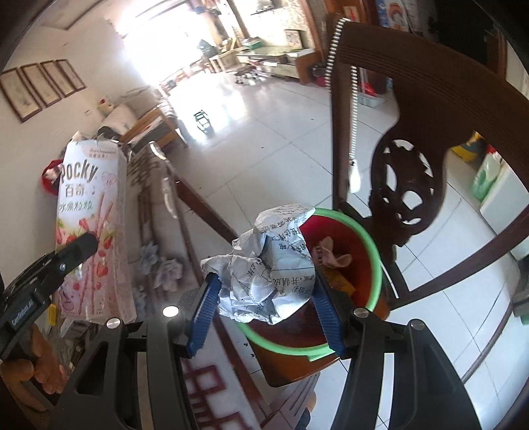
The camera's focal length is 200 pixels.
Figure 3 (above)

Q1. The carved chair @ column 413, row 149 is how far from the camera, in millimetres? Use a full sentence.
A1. The camera is 231 mm from the carved chair @ column 413, row 149.

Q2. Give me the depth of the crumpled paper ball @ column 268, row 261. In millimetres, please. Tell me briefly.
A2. Roughly 105 mm from the viewpoint.

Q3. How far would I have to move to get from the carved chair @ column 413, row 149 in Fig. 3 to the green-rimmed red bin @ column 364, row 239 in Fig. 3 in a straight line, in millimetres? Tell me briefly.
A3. That's roughly 164 mm.

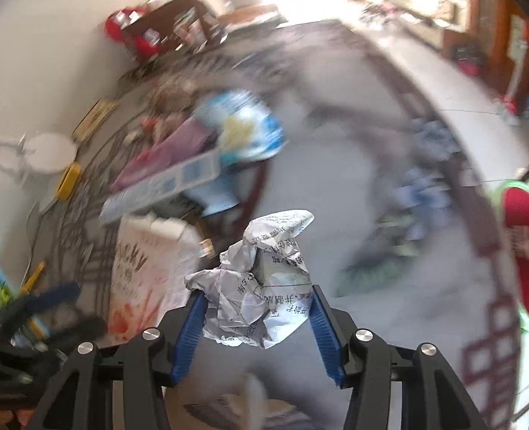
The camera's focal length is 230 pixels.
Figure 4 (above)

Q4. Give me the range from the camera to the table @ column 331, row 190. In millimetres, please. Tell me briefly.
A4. 208 mm.

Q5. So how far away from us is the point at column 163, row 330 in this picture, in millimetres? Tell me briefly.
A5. I'd say 76 mm.

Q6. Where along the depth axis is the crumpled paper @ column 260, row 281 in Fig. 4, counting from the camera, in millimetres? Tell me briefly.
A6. 102 mm from the camera.

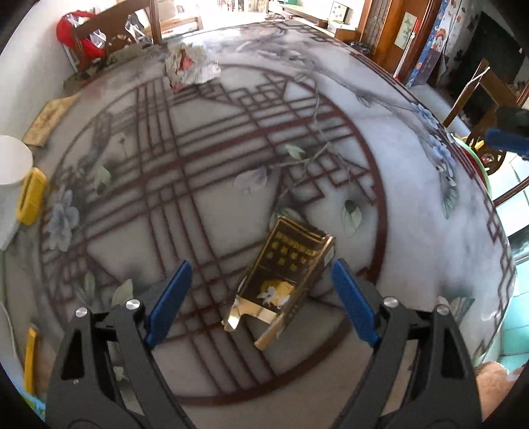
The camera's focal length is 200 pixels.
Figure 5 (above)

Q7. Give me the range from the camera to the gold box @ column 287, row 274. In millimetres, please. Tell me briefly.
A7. The depth is 125 mm.

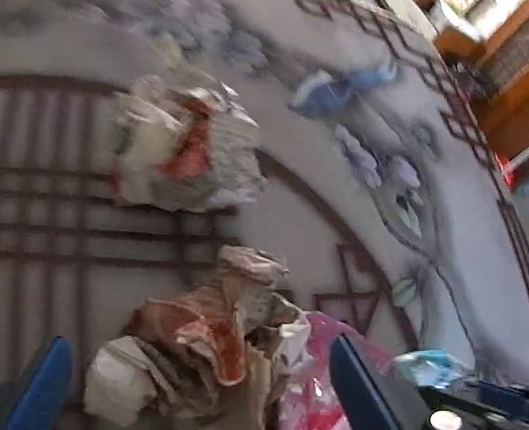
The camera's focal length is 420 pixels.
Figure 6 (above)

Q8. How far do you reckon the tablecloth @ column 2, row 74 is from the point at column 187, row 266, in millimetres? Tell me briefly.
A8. They're about 155 mm apart.

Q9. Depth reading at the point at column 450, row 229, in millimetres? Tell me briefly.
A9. Approximately 318 mm.

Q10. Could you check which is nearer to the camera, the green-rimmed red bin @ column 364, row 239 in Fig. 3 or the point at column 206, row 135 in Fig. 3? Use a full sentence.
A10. It looks like the green-rimmed red bin @ column 364, row 239 in Fig. 3 is nearer.

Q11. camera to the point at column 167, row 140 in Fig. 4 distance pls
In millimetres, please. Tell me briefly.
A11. 241 mm or so.

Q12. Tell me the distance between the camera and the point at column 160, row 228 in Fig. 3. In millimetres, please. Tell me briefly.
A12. I'd estimate 349 mm.

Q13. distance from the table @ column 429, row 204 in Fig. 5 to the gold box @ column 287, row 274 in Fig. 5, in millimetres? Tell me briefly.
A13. Around 185 mm, point to point.

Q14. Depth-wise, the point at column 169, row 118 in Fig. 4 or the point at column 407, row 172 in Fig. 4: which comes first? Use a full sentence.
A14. The closer one is the point at column 407, row 172 in Fig. 4.

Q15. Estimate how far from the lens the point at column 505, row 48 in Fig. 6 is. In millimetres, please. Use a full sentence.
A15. The camera is 2152 mm from the point at column 505, row 48 in Fig. 6.

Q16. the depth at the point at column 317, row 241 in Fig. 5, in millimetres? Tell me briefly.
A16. I'd estimate 131 mm.

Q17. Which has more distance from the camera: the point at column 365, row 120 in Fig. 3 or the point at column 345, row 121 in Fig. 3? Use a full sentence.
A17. I'd go with the point at column 365, row 120 in Fig. 3.

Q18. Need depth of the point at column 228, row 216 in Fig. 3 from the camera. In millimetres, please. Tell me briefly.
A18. Estimated at 1325 mm.

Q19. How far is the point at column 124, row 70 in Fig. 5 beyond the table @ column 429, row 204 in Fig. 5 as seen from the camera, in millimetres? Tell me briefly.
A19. Roughly 120 mm.

